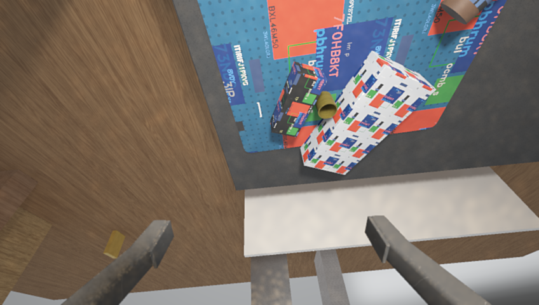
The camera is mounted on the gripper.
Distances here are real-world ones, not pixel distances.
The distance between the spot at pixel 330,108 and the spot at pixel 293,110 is 7.4 cm.
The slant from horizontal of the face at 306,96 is 0 deg.
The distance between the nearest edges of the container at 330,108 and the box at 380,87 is 0.8 cm.
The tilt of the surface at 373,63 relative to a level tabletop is 90 deg.
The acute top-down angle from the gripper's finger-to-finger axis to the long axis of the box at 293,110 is 72 deg.
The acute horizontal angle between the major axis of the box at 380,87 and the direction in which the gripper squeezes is 67 deg.
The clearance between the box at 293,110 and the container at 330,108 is 1.1 cm.
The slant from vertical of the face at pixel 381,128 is 90 deg.
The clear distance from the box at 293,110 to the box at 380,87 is 4.6 cm.
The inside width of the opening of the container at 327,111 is 3.0 cm.
